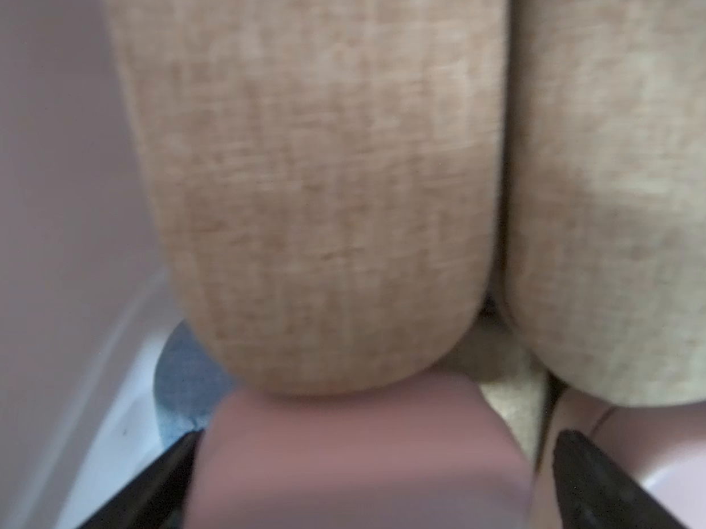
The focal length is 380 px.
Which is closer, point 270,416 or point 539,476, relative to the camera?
point 270,416

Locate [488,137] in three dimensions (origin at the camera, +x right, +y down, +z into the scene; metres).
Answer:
(0.022, -0.019, 0.058)

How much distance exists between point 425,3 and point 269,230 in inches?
1.49

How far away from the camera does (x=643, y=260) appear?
6.2 centimetres

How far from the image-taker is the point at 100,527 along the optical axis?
7.2 cm

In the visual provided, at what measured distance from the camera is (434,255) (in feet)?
0.209

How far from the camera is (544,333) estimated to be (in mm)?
73

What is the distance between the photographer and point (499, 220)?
0.235 ft

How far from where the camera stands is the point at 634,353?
6.9 centimetres

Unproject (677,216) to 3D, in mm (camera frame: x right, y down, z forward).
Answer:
(52, -7, 58)

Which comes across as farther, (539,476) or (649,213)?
(539,476)

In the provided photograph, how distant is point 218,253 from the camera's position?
0.063 meters

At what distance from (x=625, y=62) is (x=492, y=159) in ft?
0.074

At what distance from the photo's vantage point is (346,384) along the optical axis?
7.2 cm

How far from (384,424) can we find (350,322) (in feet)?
0.069

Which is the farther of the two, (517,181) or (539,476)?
(539,476)

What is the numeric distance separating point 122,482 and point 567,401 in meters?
0.162

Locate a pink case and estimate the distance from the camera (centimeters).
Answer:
(347, 491), 6.9 centimeters
